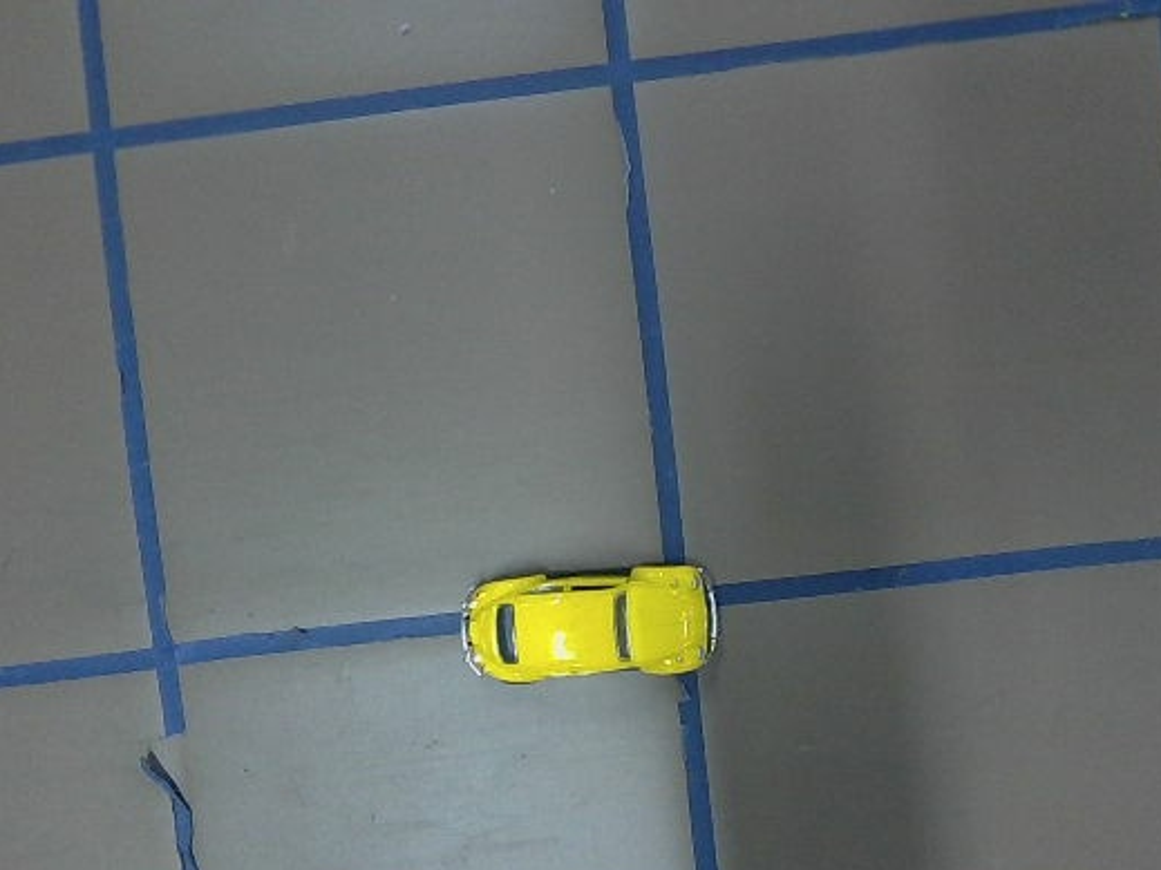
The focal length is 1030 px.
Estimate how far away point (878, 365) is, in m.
0.460
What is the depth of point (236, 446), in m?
0.472
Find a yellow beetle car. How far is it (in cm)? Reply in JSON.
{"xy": [535, 627], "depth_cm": 43.8}
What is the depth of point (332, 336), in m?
0.468
